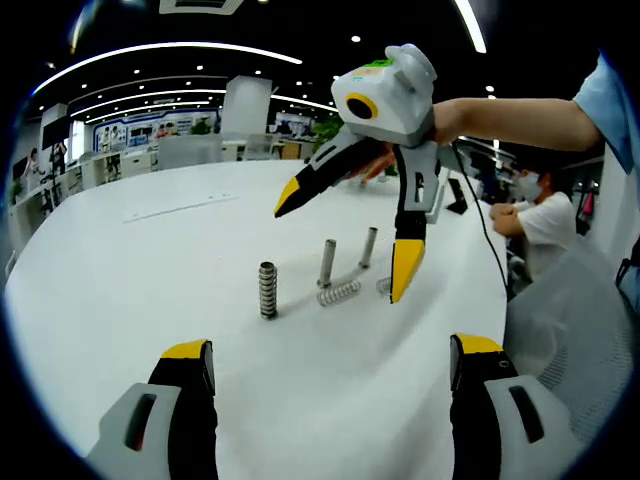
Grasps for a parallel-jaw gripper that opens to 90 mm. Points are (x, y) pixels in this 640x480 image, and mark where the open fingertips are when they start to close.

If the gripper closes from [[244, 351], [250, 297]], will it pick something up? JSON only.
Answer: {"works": false, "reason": "finger_hits_object"}

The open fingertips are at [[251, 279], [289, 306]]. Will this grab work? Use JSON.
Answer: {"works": true}

